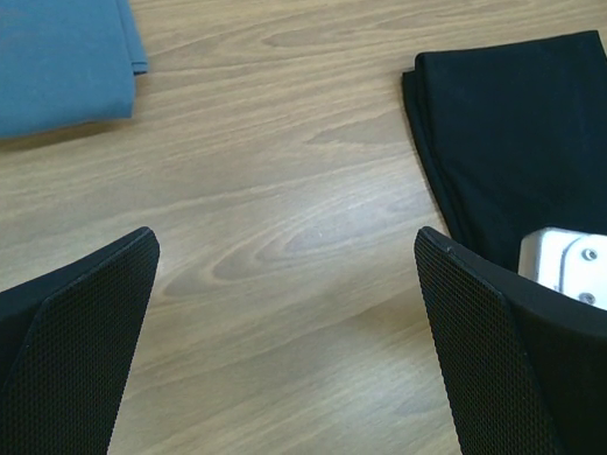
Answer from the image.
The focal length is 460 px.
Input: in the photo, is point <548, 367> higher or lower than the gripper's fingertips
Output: Lower.
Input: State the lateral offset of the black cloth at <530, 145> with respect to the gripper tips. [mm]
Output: Right: 227 millimetres.
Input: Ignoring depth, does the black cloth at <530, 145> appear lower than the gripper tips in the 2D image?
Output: No.
